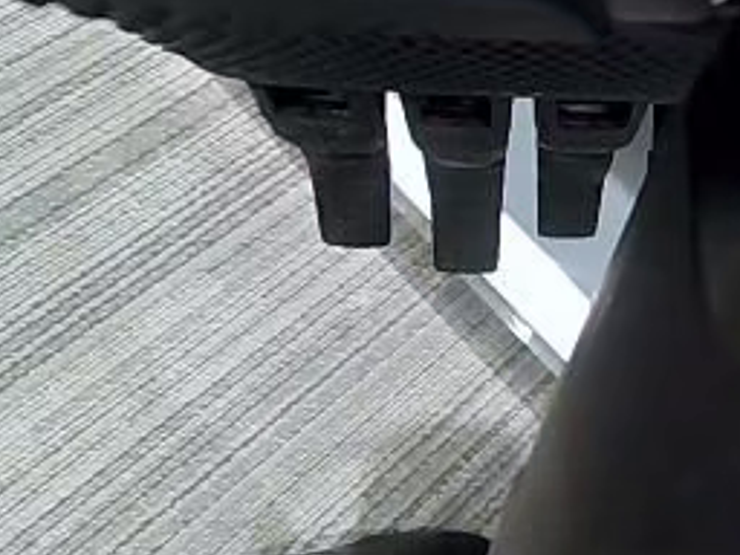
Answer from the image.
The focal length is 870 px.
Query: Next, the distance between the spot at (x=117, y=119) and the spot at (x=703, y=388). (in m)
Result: Between the spot at (x=117, y=119) and the spot at (x=703, y=388), the distance is 0.656m.
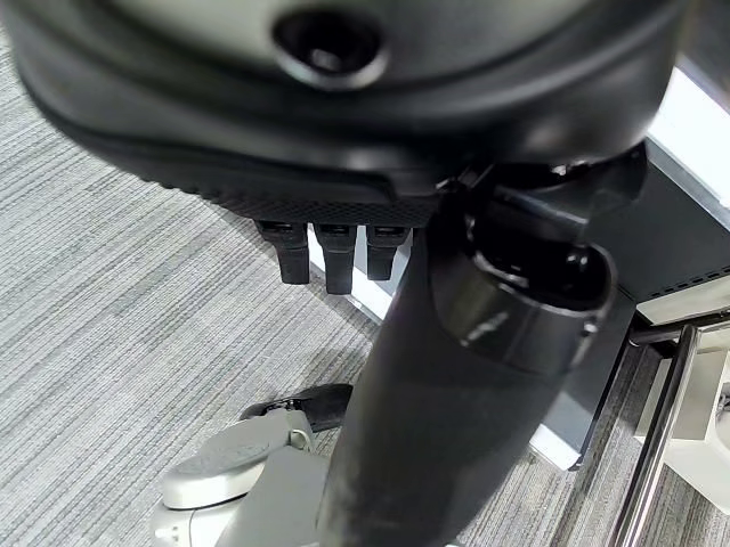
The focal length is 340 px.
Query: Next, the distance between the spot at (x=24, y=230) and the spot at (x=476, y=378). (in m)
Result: Between the spot at (x=24, y=230) and the spot at (x=476, y=378), the distance is 0.766m.
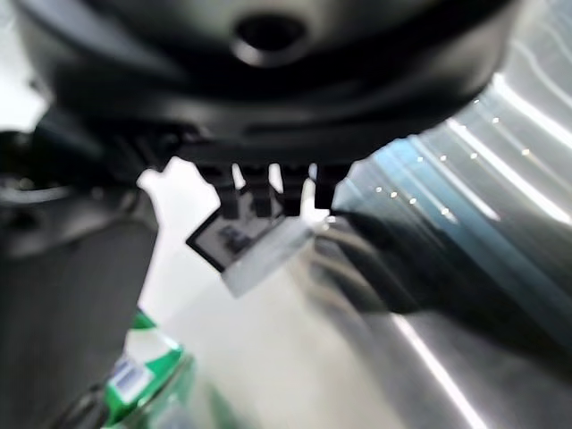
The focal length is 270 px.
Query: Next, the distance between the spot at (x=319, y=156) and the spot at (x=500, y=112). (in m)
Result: Between the spot at (x=319, y=156) and the spot at (x=500, y=112), the distance is 0.130m.
